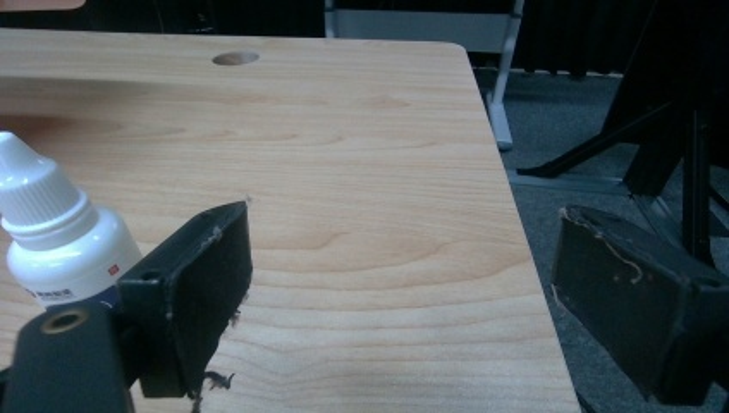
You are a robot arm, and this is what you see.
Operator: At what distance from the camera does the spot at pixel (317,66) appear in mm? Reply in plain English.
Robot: That's 381mm.
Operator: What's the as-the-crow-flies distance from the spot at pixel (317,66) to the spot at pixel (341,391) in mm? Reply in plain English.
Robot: Estimated: 329mm.
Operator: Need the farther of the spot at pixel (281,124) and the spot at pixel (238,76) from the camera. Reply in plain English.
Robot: It's the spot at pixel (238,76).
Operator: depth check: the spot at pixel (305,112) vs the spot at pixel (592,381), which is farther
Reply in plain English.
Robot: The spot at pixel (592,381) is further.
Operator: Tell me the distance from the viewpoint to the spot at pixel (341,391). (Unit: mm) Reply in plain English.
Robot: Estimated at 127mm.
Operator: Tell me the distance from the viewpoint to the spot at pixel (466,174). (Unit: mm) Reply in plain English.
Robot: 229mm from the camera.
